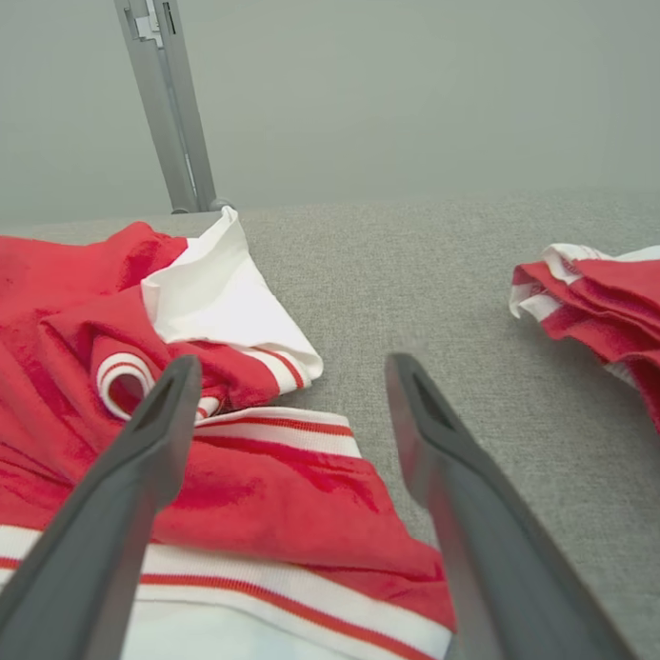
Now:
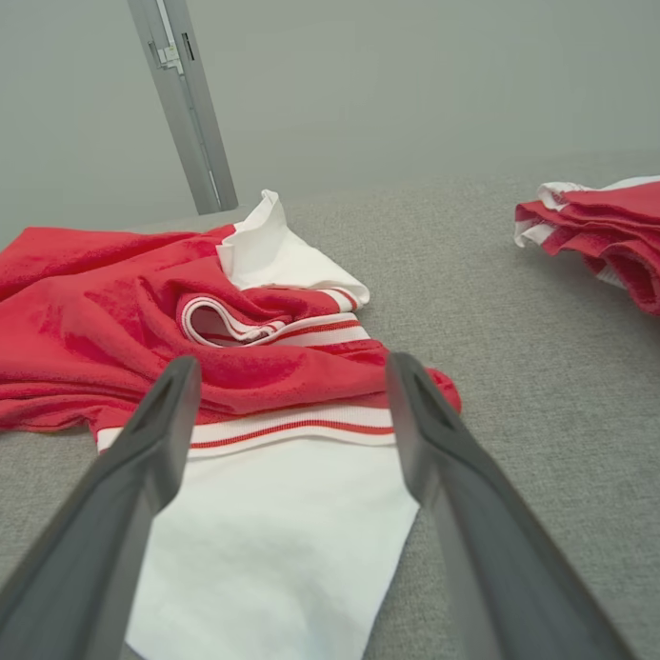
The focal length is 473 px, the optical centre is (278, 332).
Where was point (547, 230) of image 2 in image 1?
[550, 305]
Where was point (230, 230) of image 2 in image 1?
[174, 255]
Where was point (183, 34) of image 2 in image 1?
[164, 4]
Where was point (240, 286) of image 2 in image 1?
[166, 336]
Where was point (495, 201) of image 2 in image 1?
[491, 243]
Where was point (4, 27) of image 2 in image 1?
out of view
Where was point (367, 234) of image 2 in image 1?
[336, 271]
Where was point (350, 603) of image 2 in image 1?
out of view
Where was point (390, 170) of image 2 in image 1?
[381, 176]
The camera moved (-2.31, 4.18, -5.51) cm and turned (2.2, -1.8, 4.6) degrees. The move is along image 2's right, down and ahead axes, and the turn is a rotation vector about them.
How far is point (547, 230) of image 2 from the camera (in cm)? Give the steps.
Match in image 1: (550, 305)
Lens distortion: small
With the camera's turn undone = (550, 305) rotated by (-2.2, 1.8, -4.6) degrees = (567, 300)
Disparity in y = 300 - 230 = 70 px
Pixels from centre = 300 - 332 = -32 px
Depth = (focal length * move down - pixels from centre * move ahead) / disparity = (473 * 4.18 - (-32) * (-5.51)) / 70 = (1977.14 - 176.32) / 70 = 1800.82 / 70 = 25.7 cm
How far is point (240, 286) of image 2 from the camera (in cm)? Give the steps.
Match in image 1: (166, 336)
Lens distortion: small
With the camera's turn undone = (166, 336) rotated by (-2.2, 1.8, -4.6) degrees = (183, 362)
Disparity in y = 362 - 286 = 76 px
Pixels from centre = 362 - 332 = 30 px
Depth = (focal length * move down - pixels from centre * move ahead) / disparity = (473 * 4.18 - 30 * (-5.51)) / 76 = (1977.14 - (-165.3)) / 76 = 2142.44 / 76 = 28.2 cm
